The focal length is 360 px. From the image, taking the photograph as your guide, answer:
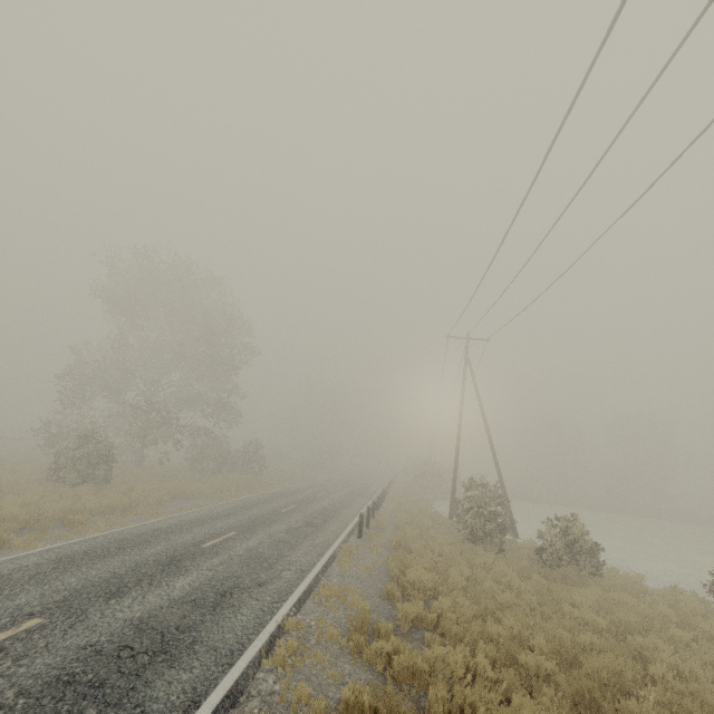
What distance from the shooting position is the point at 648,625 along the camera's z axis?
9.20 metres

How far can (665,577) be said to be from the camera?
1627cm

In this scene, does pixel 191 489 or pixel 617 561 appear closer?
pixel 617 561

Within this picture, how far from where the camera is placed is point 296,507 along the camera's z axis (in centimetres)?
1986

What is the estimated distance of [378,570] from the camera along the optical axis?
11625mm

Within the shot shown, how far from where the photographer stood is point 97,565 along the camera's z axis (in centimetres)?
880

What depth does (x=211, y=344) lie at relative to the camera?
93.3ft

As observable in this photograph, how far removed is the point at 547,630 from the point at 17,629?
393 inches

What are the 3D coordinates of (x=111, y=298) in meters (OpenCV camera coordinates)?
(-19.19, -4.57, 27.84)

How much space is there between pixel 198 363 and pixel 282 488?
13.0m

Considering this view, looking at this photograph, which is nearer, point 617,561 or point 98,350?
point 617,561

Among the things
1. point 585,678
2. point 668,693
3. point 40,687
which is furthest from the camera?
point 668,693

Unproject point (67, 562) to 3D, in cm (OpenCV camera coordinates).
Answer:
(-715, 508, 881)

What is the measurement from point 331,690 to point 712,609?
494 inches

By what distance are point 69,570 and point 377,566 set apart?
8550 mm

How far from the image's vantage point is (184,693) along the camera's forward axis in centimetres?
495

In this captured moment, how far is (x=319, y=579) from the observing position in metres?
10.1

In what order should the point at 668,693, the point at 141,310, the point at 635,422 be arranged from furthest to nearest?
the point at 635,422
the point at 141,310
the point at 668,693

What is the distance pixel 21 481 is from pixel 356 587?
19.9 metres

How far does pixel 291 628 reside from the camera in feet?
23.7

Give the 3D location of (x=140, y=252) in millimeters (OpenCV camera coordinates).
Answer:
(-17095, -8218, 28125)
